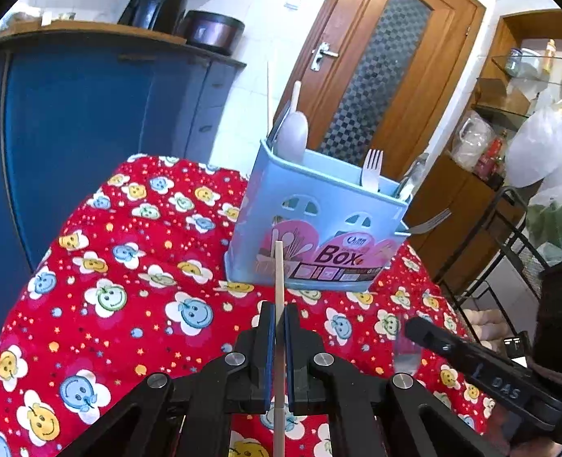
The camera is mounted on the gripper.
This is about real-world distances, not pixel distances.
Question: Give an estimate of the distance between the spot at pixel (154, 210) and the spot at pixel (162, 303). Use a full sentence.
Answer: Between the spot at pixel (154, 210) and the spot at pixel (162, 303), the distance is 16.0 cm.

Question: Give an estimate of the distance between the spot at pixel (412, 119) and the spot at pixel (169, 273). Use a full sentence.
Answer: Between the spot at pixel (412, 119) and the spot at pixel (169, 273), the distance is 145.3 cm.

Question: Give an estimate of the distance between the spot at pixel (445, 86) and the spot at pixel (235, 108). Use a full sentence.
Answer: Between the spot at pixel (445, 86) and the spot at pixel (235, 108), the distance is 122.9 cm.

